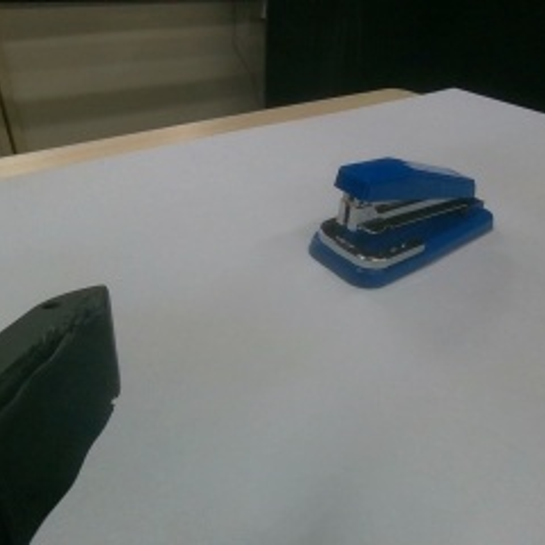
Along its longest axis, the blue stapler measures 4.3 inches.
The width of the blue stapler is 2.7 inches.
The blue stapler lies at roughly 11.9 inches from the camera.
The blue top cover appears at a camera distance of 10.7 inches.
